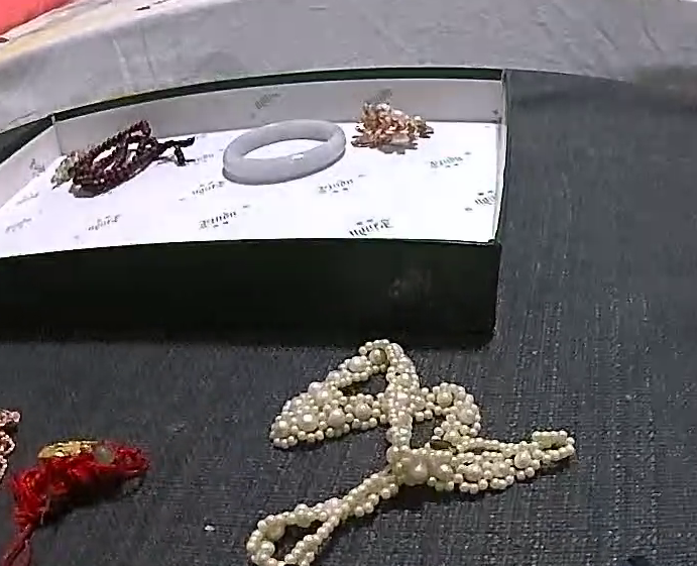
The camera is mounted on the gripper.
green tray (x, y) = (176, 297)
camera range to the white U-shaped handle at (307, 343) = White U-shaped handle not found.
the point at (590, 560)/the point at (189, 46) closer to camera = The point at (590, 560).
distance camera to the point at (31, 93) = 0.658 m.
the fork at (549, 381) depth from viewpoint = Not visible.
